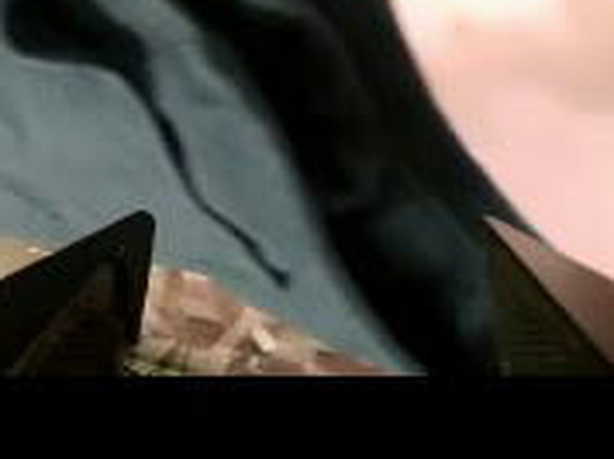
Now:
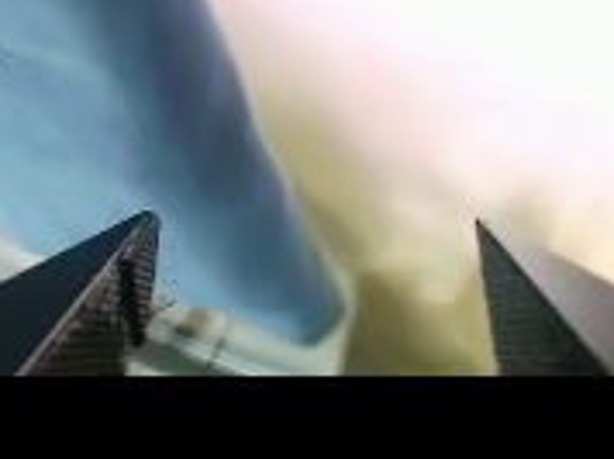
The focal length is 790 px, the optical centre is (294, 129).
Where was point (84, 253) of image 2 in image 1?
on the gripper
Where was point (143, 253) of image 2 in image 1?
on the gripper
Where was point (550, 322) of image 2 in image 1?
on the gripper
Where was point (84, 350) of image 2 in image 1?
on the gripper
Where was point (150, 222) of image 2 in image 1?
on the gripper
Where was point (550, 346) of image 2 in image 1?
on the gripper
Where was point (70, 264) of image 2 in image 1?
on the gripper
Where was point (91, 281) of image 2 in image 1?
on the gripper
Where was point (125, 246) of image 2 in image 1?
on the gripper
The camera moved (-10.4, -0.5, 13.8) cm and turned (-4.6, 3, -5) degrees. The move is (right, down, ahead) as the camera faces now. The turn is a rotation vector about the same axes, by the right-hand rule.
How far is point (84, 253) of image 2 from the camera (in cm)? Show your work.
Match in image 1: it moves with the camera, so can't triangulate
Estimated depth ≈ 16.5 cm
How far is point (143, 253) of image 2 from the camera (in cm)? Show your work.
Match in image 1: it moves with the camera, so can't triangulate
Estimated depth ≈ 18.3 cm
